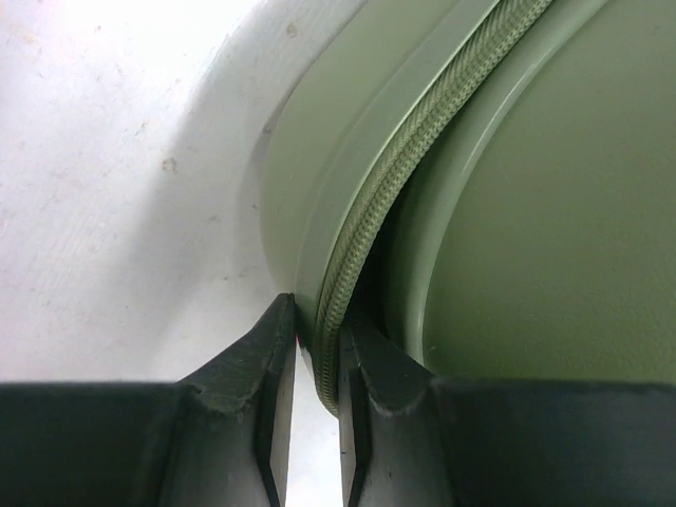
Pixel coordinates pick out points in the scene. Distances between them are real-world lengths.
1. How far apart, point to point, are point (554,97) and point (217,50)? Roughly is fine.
13 centimetres
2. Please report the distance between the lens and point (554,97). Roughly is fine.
Depth: 11 centimetres.
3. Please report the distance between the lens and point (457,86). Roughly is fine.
It's 10 centimetres away.
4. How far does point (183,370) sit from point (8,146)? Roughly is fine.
They're about 14 centimetres apart.
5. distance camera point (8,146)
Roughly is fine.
It's 17 centimetres away.
